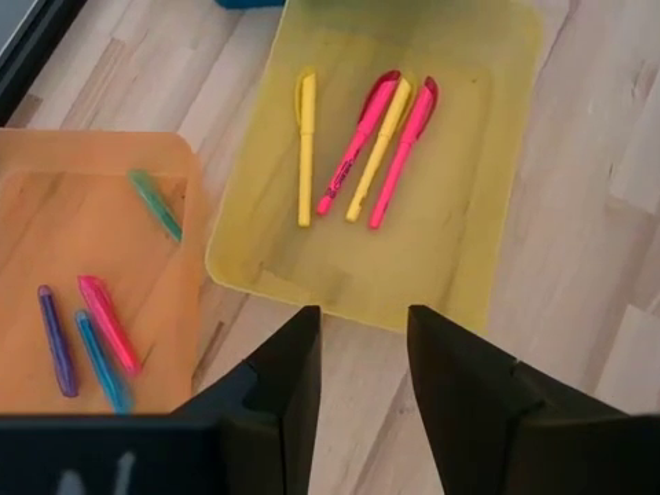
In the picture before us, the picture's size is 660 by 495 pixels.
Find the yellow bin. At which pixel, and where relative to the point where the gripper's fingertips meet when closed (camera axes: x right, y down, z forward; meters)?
(488, 165), offset (0.124, -0.089, 0.264)

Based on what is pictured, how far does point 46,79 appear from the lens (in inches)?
14.97

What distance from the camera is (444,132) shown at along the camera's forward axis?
0.38 meters

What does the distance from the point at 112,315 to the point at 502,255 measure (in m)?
0.31

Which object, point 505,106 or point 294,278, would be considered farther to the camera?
point 505,106

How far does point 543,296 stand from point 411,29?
25.4 cm

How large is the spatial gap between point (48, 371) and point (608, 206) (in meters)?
0.47

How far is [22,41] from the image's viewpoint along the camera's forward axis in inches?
14.55

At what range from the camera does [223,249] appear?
0.32m

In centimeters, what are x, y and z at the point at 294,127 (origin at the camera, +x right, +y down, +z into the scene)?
(-3.0, -10.1, 37.5)

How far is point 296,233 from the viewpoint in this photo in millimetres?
360

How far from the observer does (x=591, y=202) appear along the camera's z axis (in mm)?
370

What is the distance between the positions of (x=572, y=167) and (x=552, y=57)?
102 mm

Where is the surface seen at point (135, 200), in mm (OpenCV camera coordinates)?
(-159, -39, 362)

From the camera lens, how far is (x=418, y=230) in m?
0.36

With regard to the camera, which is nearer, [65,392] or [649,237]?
[65,392]

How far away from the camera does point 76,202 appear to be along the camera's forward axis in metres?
0.36
